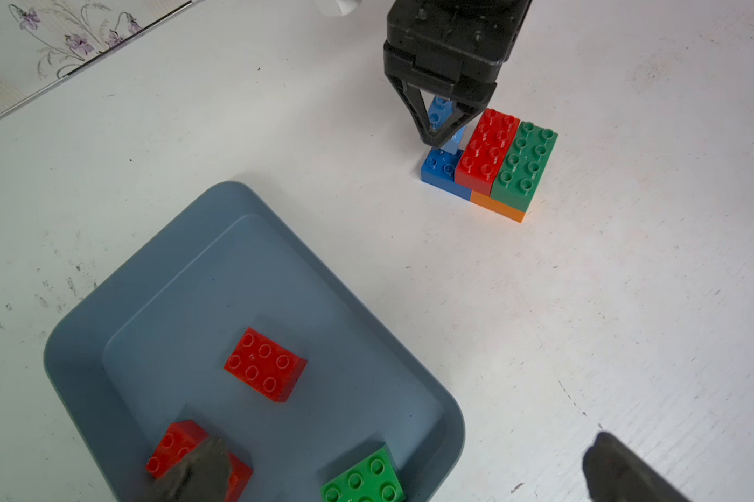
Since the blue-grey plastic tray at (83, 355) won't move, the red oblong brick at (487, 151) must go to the left in the image to meet it.
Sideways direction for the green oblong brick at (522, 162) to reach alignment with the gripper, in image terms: left.
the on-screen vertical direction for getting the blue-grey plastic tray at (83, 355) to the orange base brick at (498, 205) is up
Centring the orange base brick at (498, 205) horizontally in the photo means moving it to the left.
